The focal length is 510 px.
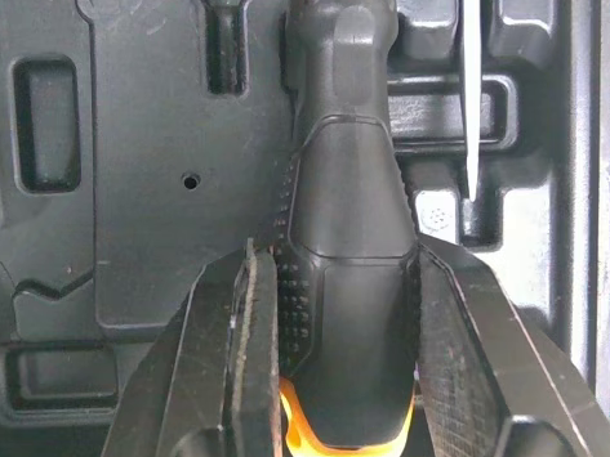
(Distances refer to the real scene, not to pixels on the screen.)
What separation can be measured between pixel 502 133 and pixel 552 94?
1.3cm

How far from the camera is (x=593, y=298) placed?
4.24 inches

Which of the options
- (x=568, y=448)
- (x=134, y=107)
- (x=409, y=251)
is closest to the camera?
(x=568, y=448)

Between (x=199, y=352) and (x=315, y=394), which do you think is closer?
(x=199, y=352)

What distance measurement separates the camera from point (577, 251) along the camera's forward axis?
0.352 ft

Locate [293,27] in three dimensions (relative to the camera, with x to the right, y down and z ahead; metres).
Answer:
(-0.002, -0.035, 0.085)

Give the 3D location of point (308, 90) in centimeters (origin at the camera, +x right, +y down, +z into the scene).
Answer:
(0.1, -2.3, 8.4)

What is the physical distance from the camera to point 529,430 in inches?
2.27

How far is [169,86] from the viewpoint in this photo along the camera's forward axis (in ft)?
0.344

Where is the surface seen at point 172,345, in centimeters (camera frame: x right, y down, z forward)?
(-1.7, 1.5, 6.6)

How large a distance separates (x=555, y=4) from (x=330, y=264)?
0.076 meters

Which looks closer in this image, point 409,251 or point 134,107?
point 409,251

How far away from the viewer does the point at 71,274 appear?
0.388 ft

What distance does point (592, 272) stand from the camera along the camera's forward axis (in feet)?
0.351

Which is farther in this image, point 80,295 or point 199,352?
point 80,295

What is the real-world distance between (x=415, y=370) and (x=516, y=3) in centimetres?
7.8

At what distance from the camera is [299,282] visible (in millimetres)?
81

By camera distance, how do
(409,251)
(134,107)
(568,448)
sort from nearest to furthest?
(568,448) < (409,251) < (134,107)

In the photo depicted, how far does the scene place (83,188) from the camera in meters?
0.115

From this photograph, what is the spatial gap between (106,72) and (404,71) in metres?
0.064

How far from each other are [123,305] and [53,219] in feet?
0.088

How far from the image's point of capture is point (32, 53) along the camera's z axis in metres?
0.113

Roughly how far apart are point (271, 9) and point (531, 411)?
8.7cm
